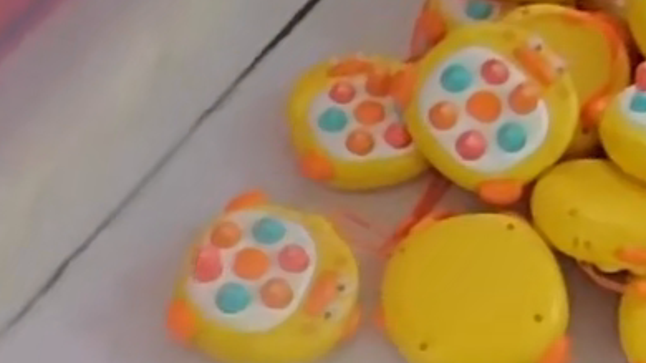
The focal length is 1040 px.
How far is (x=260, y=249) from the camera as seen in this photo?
502mm

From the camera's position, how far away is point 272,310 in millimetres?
486

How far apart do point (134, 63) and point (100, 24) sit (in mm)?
43

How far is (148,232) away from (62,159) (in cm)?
5.8

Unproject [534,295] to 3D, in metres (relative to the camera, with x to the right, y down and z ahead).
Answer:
(0.098, 0.053, 0.480)

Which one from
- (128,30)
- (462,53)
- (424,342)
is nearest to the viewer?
(424,342)

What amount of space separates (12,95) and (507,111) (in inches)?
10.38

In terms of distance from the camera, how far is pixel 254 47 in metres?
0.61

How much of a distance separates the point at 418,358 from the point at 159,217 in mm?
161

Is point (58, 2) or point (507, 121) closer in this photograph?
point (507, 121)

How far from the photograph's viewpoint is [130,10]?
2.002 ft

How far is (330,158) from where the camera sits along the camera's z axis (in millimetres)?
543

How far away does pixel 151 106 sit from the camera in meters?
0.57

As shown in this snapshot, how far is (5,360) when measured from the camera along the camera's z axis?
49.6 centimetres

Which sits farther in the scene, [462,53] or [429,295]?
[462,53]

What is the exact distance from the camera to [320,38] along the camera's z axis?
633 mm

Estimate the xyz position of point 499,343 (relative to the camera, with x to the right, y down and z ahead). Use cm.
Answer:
(8.1, 7.4, 47.5)

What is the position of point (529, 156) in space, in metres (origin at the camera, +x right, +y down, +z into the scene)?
(0.105, -0.013, 0.527)

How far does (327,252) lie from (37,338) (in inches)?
5.75

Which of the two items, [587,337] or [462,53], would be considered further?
[462,53]

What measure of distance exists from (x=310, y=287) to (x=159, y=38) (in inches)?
7.37

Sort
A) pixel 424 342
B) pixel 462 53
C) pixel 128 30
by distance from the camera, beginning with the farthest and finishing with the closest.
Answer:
1. pixel 128 30
2. pixel 462 53
3. pixel 424 342

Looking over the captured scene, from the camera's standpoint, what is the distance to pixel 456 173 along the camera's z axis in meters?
0.54
